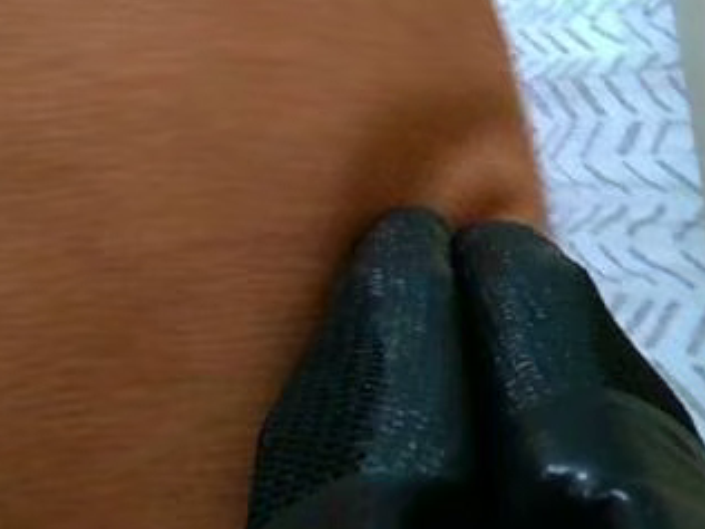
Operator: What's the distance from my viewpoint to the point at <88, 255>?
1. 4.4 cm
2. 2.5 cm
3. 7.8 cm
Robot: 3.
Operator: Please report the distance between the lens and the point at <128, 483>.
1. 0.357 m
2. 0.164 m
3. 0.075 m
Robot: 3.
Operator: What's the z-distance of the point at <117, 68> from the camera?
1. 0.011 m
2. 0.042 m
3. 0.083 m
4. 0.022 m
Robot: 3.
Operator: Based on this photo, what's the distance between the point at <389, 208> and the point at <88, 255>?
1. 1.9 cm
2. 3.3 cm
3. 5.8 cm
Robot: 2.
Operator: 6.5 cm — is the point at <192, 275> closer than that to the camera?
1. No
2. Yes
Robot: 1.
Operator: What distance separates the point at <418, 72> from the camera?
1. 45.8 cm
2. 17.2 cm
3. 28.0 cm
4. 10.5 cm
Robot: 4.
